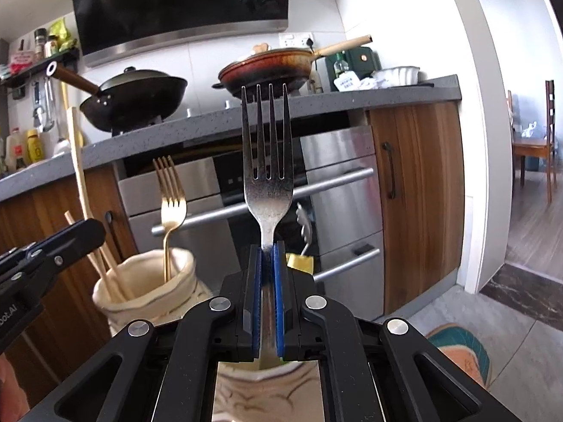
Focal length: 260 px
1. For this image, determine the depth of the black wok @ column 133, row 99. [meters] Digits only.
0.615
